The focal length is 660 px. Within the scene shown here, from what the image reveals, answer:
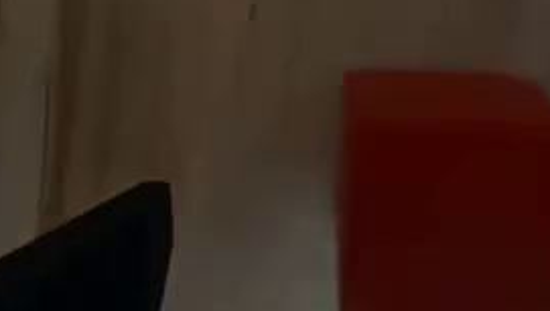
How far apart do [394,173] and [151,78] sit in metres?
0.047

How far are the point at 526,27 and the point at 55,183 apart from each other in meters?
0.083

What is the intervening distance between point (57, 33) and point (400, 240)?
6.4 cm

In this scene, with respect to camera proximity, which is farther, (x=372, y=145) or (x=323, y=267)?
(x=323, y=267)

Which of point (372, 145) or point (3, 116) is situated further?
point (3, 116)

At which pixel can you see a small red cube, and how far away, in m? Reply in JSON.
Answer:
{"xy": [453, 196], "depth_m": 0.080}

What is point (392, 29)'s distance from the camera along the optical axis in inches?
4.05

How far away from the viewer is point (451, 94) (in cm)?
9.2

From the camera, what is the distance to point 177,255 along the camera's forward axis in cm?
12.0

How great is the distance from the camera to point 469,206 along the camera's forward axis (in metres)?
0.081

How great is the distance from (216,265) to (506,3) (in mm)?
67

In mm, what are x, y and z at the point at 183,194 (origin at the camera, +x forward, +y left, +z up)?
(116, 16, -6)

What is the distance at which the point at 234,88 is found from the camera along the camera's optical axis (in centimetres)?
10.8

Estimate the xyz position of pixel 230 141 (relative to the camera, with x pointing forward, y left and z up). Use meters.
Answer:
(0.112, 0.007, 0.003)

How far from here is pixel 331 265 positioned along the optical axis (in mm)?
118

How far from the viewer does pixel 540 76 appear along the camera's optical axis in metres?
0.103

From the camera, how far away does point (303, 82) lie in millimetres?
107

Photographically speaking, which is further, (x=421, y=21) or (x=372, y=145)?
(x=421, y=21)
